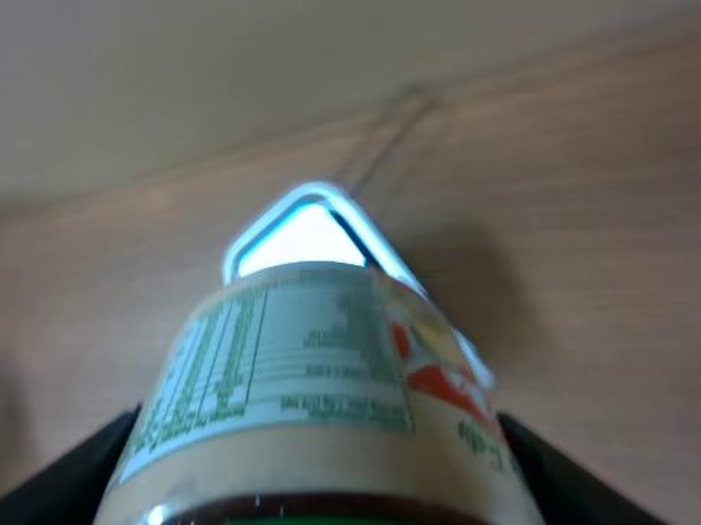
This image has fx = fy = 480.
- How far do you reckon the spot at (678, 476) is from the spot at (64, 433), in centimeters? Use a full sentence.
- The actual distance between the spot at (678, 476) and the spot at (64, 433) is close to 46 centimeters.
- Between the spot at (320, 153) and the spot at (209, 115), how far is it, in centimeters? Use a full sentence.
- The actual distance between the spot at (209, 115) and the spot at (320, 153) is close to 10 centimeters.
- Is the distance from the camera to the spot at (678, 476) greater than the distance to the spot at (22, 64)? Write 1 for yes and 0 for no.
- 0
- Could you check if the spot at (64, 433) is closer to the camera than 20 centimeters? Write 1 for yes and 0 for no.
- 0
